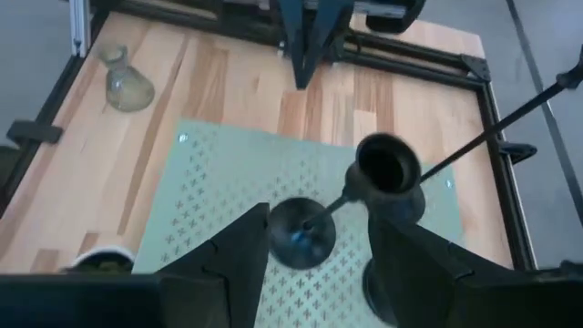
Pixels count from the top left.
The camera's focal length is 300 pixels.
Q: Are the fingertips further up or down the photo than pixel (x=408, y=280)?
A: up
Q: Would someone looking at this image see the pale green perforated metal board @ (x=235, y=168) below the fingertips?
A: no
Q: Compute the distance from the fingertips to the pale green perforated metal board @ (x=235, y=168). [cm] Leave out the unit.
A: 20.1
